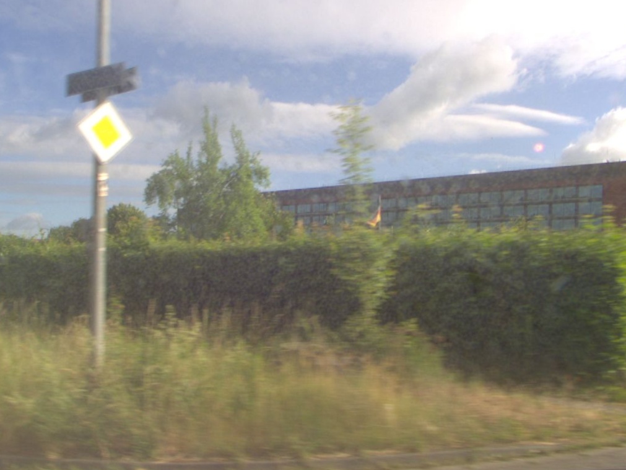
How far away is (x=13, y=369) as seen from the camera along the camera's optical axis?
20.5ft

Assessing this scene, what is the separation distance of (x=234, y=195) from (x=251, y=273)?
26.7 feet

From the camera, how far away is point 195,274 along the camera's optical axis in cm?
1134

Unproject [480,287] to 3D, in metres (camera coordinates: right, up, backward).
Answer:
(2.35, -0.73, -9.09)

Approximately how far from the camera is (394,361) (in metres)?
7.09

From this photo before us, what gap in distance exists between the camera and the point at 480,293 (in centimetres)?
915

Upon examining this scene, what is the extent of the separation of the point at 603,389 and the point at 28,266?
454 inches

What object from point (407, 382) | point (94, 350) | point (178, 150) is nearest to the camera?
point (407, 382)

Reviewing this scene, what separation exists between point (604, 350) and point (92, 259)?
9417mm

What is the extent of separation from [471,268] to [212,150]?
34.4ft

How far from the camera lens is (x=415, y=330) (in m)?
7.68

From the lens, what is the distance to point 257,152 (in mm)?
18120

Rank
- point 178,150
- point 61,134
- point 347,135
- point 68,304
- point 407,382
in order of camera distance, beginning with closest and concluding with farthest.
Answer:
1. point 61,134
2. point 407,382
3. point 347,135
4. point 68,304
5. point 178,150

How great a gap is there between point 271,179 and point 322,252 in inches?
321

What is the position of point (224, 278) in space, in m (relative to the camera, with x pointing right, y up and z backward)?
(-1.63, -0.75, -10.99)

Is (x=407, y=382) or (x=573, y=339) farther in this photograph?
(x=573, y=339)

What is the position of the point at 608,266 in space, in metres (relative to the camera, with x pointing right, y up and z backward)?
(3.76, -0.42, -8.44)

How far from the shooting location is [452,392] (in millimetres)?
6449

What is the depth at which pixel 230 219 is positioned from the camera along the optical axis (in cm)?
1729

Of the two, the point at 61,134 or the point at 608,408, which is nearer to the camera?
the point at 61,134

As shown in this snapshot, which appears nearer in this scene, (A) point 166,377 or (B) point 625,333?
(A) point 166,377

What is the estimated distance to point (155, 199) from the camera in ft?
55.1

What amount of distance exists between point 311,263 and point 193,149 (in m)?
8.73
